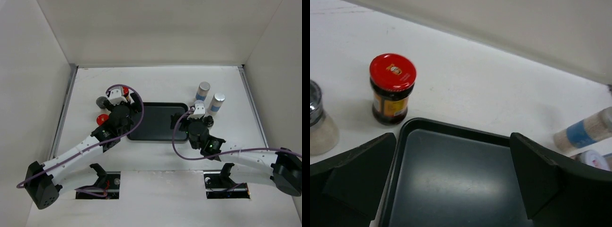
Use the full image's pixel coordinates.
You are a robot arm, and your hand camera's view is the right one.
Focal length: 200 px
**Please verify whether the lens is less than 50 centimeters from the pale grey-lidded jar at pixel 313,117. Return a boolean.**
True

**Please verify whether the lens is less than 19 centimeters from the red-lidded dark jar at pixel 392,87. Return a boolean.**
False

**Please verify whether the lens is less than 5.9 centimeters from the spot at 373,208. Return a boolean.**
False

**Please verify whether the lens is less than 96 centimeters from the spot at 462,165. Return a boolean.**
True

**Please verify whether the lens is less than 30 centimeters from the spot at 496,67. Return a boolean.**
False

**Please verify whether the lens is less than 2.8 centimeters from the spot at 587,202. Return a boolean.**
False

